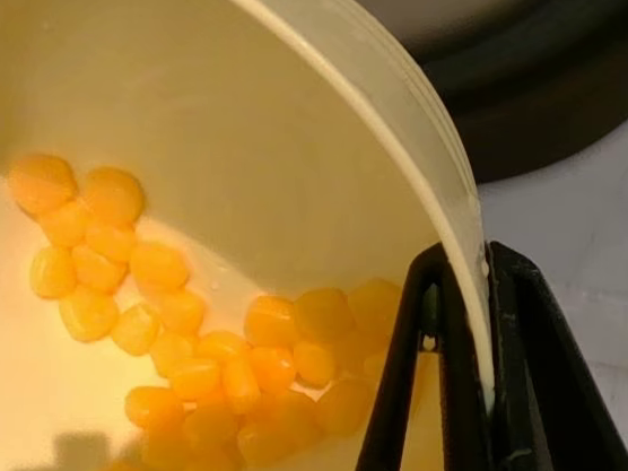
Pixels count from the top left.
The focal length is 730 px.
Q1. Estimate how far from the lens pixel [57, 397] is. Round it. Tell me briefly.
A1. Somewhere near 18 centimetres.

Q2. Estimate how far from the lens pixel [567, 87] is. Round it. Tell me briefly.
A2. Somewhere near 19 centimetres.

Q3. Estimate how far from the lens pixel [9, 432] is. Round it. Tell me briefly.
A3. Somewhere near 18 centimetres.

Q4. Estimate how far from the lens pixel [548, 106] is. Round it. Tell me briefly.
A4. Somewhere near 19 centimetres.

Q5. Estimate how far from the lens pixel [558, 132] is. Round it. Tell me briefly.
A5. Somewhere near 20 centimetres.

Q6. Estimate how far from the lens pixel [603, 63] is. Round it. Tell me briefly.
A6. Somewhere near 17 centimetres.

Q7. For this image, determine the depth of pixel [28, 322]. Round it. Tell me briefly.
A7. The camera is 18 centimetres from pixel [28, 322].

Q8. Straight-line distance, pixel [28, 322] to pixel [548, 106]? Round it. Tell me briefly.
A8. It comes to 14 centimetres.

